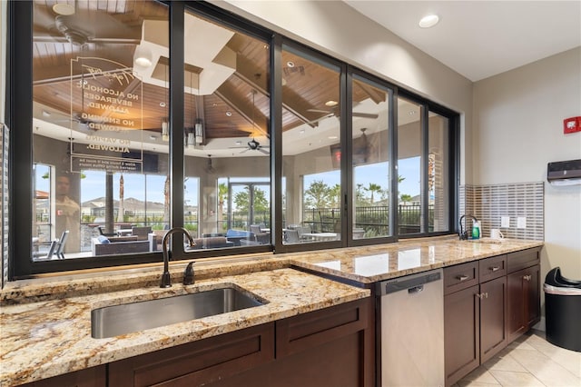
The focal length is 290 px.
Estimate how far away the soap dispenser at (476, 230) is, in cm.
345.3
